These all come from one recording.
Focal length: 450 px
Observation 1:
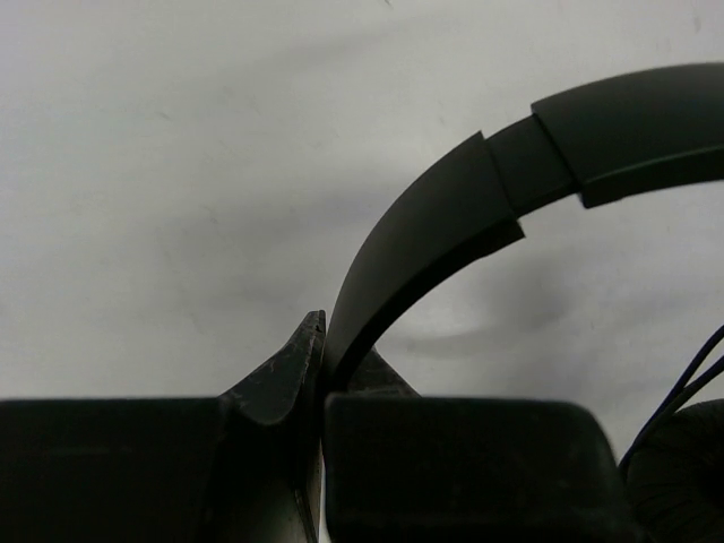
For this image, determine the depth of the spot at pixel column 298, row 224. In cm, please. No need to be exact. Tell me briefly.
Somewhere near 24 cm.
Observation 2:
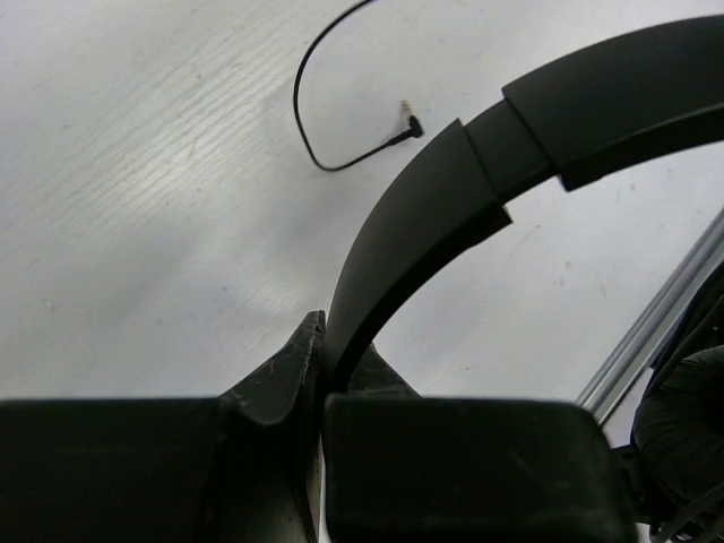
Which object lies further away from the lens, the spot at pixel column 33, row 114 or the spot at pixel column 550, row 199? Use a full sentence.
The spot at pixel column 550, row 199 is the farther one.
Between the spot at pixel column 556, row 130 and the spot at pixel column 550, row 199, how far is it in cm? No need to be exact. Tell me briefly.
They're about 33 cm apart.
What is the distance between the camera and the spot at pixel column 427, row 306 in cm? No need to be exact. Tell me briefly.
Somewhere near 32 cm.
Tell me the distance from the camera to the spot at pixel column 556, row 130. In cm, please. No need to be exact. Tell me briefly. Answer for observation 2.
It's about 6 cm away.
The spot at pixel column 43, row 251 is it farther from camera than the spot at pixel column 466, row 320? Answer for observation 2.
no
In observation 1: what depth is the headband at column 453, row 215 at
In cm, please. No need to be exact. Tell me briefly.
The headband at column 453, row 215 sits about 6 cm away.
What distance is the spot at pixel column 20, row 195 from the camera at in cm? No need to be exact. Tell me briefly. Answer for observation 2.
That's 22 cm.
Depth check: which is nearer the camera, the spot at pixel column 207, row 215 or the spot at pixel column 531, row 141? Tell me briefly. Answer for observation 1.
I'd say the spot at pixel column 531, row 141.
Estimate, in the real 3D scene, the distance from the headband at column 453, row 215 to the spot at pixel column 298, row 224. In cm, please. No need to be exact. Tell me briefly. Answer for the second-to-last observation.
Somewhere around 18 cm.
